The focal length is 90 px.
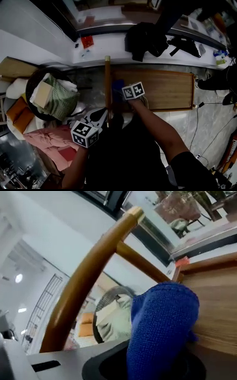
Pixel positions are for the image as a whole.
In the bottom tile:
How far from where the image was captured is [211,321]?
61 millimetres

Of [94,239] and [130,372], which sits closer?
[130,372]

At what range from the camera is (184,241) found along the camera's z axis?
697 mm

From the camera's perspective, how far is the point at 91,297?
168.2 cm

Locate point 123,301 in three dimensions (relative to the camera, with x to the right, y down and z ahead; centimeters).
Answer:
(3.9, 13.3, 79.3)

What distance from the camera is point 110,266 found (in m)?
0.691

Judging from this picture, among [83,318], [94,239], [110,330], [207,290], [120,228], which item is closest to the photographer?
[207,290]

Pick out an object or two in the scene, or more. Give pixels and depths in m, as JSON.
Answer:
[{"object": "blue cloth", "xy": [162, 319], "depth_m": 0.050}]

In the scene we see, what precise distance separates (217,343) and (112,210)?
810 mm

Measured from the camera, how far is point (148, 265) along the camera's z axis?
0.132 metres

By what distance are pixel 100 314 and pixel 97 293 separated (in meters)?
0.848

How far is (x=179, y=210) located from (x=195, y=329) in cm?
180.0

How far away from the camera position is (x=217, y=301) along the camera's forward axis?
0.064 meters

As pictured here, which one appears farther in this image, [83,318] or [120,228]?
[83,318]

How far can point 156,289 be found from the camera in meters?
0.061

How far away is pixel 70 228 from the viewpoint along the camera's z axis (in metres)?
0.528

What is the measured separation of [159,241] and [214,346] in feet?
2.632

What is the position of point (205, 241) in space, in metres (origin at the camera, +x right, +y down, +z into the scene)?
(0.515, -0.300, 0.390)
